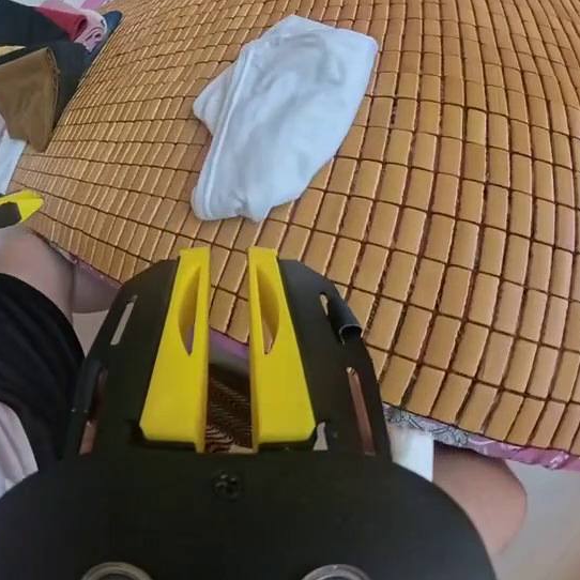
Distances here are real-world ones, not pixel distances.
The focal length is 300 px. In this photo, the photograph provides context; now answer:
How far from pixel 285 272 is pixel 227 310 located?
0.571 feet

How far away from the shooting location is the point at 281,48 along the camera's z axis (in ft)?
0.827

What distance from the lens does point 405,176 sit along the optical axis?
237mm

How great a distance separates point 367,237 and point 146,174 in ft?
0.909

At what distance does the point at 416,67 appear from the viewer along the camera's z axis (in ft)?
0.806

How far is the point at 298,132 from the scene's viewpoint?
0.240 m

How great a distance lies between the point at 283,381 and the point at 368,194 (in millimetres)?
211

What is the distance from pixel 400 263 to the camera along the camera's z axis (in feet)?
0.751

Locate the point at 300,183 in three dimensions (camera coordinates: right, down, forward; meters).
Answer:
(0.011, -0.092, 0.253)

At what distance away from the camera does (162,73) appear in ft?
1.213

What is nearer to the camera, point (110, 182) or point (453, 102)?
point (453, 102)

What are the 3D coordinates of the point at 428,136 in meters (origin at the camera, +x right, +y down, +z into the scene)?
(0.129, -0.130, 0.235)

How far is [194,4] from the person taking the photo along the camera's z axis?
1.287 ft

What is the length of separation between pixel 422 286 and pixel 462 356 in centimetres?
6.1

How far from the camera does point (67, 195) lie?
37.6 cm

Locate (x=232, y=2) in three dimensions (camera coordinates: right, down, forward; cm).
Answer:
(-7.3, -49.0, 35.9)

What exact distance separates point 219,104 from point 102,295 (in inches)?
17.66

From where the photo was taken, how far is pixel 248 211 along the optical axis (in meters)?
0.257

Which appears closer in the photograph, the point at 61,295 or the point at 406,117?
the point at 406,117

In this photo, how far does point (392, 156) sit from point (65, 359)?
0.460m

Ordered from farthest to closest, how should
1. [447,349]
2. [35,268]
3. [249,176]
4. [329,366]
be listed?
[35,268] → [249,176] → [447,349] → [329,366]

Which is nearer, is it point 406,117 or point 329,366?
point 329,366

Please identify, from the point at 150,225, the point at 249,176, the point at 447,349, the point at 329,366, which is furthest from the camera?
the point at 150,225
